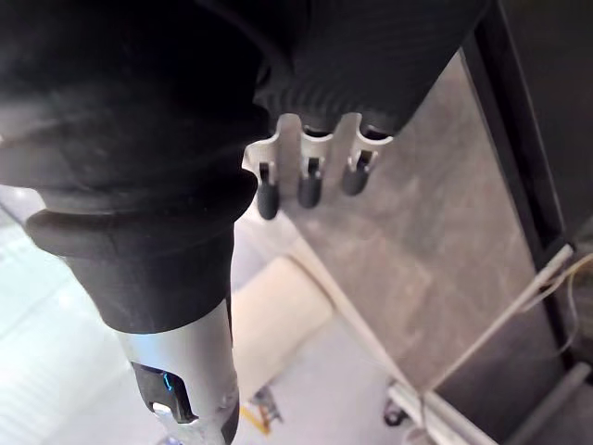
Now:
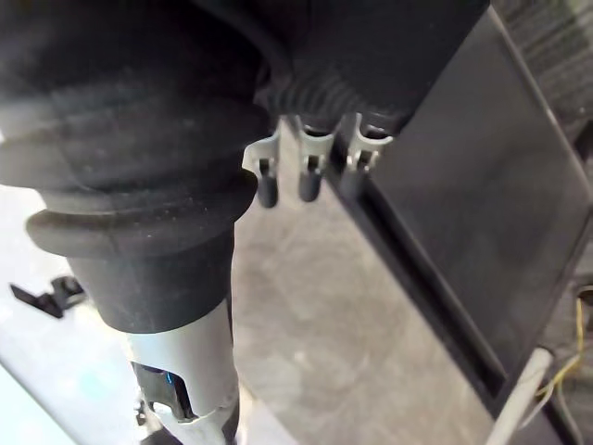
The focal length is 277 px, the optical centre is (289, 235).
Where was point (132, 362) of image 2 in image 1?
on the gripper
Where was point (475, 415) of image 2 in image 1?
[520, 271]
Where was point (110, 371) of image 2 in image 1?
hidden
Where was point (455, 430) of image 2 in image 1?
[497, 283]
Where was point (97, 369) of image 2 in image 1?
hidden
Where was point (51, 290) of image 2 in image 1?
hidden
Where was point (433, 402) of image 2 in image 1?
[481, 252]
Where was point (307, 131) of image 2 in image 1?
on the gripper
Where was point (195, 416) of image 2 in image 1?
on the gripper
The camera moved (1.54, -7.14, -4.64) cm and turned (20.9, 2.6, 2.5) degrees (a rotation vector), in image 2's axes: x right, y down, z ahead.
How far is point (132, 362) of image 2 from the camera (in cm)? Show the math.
In image 1: it moves with the camera, so can't triangulate
Depth ≈ 7.2 cm
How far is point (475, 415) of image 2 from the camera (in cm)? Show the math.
In image 1: (520, 271)
Lens distortion: small
Without the rotation = (520, 271) rotated by (-20.9, -2.6, -2.5) degrees = (528, 369)
Disparity in x = 528 - 475 = 53 px
Pixels from centre = 528 - 289 = 239 px
Depth = (focal length · move right - pixels from centre · move ahead) / disparity = (277 · 1.54 - 239 · (-4.64)) / 53 = (426.58 - (-1108.96)) / 53 = 1535.54 / 53 = 29.0 cm
